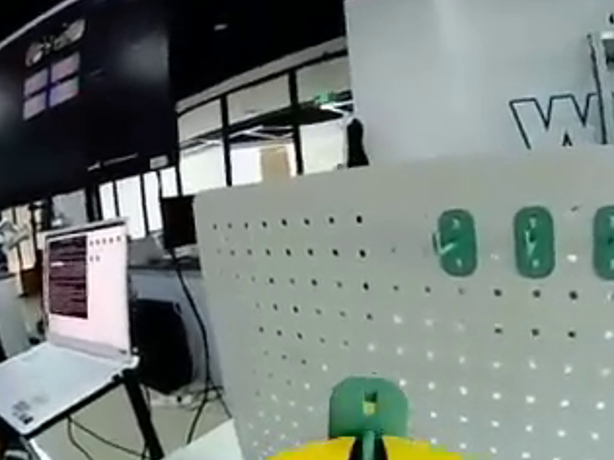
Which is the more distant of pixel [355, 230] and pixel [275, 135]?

pixel [275, 135]

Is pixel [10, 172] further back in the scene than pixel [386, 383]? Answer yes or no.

yes

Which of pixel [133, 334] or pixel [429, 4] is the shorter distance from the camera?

pixel [133, 334]

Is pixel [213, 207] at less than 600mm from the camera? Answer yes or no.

yes

